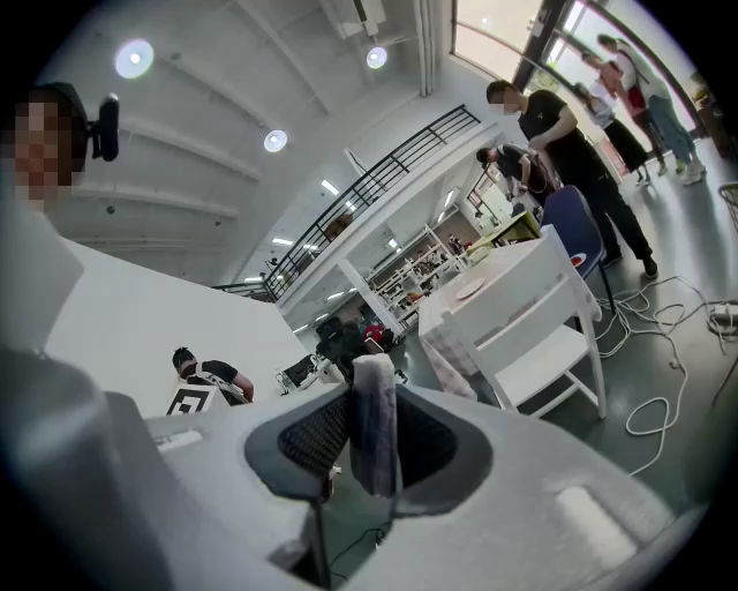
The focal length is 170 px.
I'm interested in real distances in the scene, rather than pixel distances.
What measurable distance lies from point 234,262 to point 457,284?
20.091 feet

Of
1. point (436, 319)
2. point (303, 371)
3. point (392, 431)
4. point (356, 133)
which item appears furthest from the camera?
point (356, 133)

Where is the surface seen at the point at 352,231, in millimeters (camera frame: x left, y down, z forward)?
(400, -1415, 3739)

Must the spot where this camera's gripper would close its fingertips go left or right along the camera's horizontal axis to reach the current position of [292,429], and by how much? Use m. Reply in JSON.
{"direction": "left", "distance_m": 0.023}

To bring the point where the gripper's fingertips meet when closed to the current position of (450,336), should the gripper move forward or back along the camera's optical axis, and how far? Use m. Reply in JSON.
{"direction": "forward", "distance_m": 0.552}

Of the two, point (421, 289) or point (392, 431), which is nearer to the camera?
point (392, 431)

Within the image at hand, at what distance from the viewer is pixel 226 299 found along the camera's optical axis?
1927 millimetres

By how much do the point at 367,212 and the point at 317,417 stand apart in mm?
3996

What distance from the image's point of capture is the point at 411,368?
226.6 centimetres

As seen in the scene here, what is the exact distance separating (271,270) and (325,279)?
84.01 inches

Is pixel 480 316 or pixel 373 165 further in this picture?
pixel 373 165

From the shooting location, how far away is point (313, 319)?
17.984 feet

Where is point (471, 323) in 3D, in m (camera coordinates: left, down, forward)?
(-0.240, 0.069, 0.378)

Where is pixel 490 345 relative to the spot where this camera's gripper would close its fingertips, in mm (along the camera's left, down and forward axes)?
(-303, 72, 263)

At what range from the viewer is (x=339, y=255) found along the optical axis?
12.943 feet

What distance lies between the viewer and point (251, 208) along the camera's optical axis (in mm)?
3711

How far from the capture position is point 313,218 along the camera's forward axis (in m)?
5.213

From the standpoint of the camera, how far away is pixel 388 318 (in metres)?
3.827

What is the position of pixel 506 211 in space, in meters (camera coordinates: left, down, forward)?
(-4.131, -2.514, 4.179)

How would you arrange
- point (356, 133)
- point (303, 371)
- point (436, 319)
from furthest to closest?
point (356, 133)
point (303, 371)
point (436, 319)

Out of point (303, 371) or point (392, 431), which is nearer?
point (392, 431)

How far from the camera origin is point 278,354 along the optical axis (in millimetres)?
2005

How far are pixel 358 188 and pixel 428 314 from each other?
4.129 m

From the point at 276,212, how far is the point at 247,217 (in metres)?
0.812

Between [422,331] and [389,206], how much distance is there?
3.522 metres

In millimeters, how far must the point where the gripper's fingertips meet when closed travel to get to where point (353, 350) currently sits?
1783

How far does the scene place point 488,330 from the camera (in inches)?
14.62
